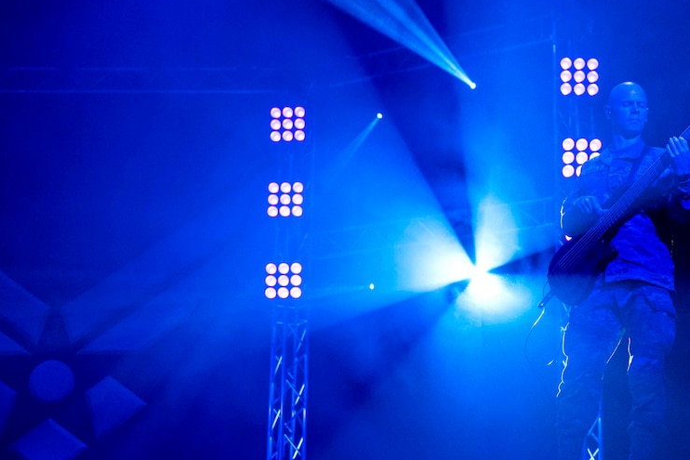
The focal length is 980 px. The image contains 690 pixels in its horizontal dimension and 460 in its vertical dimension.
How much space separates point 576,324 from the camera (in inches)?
148

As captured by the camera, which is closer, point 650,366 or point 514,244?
point 650,366

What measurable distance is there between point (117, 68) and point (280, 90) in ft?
4.39

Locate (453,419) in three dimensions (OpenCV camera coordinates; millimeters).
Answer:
(908, 1586, 8239)

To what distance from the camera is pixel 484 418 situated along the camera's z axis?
26.5 ft

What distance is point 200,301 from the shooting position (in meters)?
8.91

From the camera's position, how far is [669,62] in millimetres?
5604

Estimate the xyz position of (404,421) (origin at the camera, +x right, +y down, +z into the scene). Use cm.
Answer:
(52, 164, 845)

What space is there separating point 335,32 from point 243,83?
0.87 m

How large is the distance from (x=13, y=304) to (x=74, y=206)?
0.99 m

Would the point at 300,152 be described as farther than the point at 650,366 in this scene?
Yes

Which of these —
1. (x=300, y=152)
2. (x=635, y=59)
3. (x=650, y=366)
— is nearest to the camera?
(x=650, y=366)

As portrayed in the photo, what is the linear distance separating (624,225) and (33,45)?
5.82 m

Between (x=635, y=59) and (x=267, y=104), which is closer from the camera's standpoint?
(x=635, y=59)

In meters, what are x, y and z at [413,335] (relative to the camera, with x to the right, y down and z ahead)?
(0.60, 0.92, 8.63)

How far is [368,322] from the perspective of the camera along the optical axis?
29.1 ft

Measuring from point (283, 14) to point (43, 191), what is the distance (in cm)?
281

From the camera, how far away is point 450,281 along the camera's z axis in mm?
8445

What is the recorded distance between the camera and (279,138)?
792cm

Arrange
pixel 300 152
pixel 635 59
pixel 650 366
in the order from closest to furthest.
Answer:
pixel 650 366
pixel 635 59
pixel 300 152

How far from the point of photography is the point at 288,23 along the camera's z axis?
7.97 meters

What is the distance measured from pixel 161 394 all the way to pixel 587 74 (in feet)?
15.3

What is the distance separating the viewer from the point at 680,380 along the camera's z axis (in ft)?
16.2
